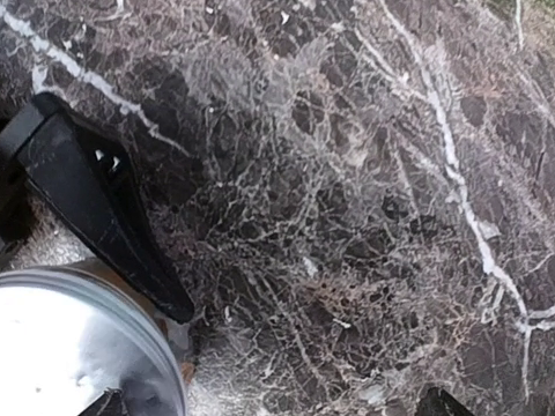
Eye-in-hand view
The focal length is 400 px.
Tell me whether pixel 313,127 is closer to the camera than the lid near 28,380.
No.

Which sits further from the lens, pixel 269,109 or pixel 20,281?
pixel 269,109

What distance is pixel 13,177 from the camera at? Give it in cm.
Roughly 10 centimetres from the viewpoint.

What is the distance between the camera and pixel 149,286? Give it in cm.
12 centimetres.

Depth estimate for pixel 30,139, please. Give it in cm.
About 10 centimetres.

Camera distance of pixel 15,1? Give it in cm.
That's 16 centimetres.

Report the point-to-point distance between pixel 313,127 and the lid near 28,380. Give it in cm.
Straight line: 14 centimetres.

